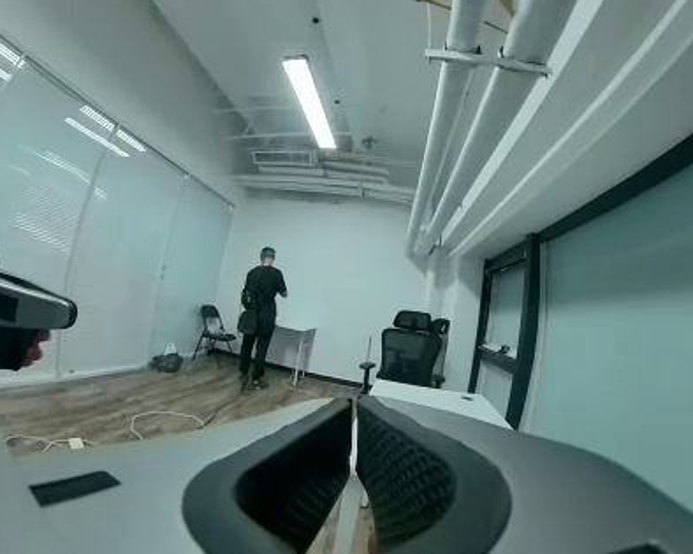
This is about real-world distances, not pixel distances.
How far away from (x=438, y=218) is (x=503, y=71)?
1563 millimetres

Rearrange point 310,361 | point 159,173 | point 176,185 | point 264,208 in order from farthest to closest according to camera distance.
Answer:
point 264,208, point 310,361, point 176,185, point 159,173

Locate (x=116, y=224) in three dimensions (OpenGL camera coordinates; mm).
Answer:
(-2348, 515, -2225)

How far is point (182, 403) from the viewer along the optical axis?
7.043 feet

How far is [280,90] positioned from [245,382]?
3.519 metres

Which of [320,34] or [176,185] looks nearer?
[320,34]

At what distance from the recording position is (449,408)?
1104 mm

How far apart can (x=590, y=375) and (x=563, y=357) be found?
9.70 inches

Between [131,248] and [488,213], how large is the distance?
347.2 cm

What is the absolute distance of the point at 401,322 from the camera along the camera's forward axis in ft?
7.879

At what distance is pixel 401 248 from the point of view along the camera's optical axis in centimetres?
383.4

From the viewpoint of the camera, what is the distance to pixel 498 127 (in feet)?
3.175

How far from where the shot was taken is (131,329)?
8.281ft

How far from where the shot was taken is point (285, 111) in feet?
10.151

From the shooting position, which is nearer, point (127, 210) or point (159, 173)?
point (127, 210)

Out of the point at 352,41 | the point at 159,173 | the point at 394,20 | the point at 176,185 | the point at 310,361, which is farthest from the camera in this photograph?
the point at 310,361

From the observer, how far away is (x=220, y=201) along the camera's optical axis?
3765 mm

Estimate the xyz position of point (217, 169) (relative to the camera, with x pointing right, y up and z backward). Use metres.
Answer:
(-1.899, 1.549, -3.519)

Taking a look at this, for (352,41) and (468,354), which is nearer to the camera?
(352,41)

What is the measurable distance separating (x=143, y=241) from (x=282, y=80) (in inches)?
94.89

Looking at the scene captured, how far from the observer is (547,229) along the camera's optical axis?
4.627 feet

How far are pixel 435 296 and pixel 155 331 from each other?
353.4 cm

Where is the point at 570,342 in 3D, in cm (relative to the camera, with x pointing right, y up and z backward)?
(121.3, -36.7, -115.7)
